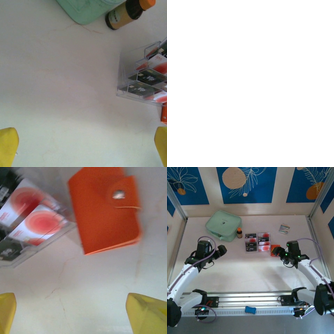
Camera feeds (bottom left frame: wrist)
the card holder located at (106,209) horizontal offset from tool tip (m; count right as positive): +0.039
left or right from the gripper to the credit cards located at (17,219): left
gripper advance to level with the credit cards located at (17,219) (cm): 12.7
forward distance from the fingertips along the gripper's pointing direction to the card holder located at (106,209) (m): 0.086
